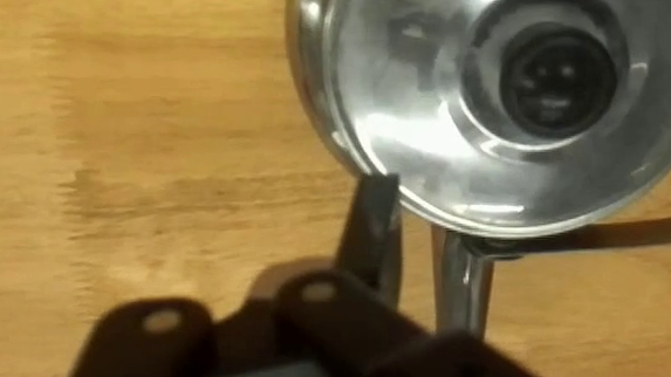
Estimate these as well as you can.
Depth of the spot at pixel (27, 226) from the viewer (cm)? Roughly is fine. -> 30
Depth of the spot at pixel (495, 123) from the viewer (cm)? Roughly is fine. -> 20
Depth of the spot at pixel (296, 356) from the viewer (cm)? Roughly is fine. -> 11
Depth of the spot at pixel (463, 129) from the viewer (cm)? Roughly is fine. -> 20
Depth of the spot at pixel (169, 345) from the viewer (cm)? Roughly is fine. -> 11
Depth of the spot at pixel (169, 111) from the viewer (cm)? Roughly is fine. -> 28
